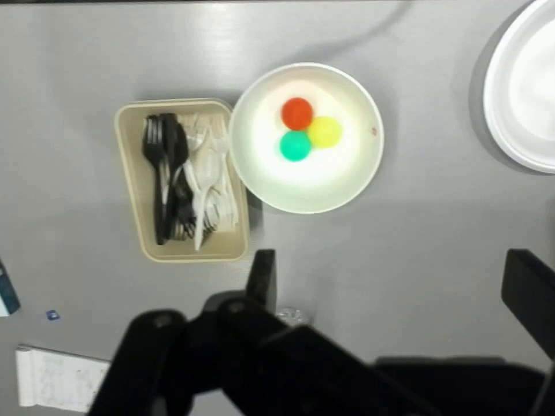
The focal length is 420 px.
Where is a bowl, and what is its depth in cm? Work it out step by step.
Position in the image: (304, 193)
Edges: (229, 138), (384, 138)
Size in pixels = 384 - 229 = 155 px
True size ≈ 18.0 cm
Depth = focal length × true size / size in pixels = 420 × 18.0 / 155 = 48.8 cm
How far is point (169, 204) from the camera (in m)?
0.585
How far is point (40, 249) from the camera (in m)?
0.655
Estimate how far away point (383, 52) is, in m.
0.517
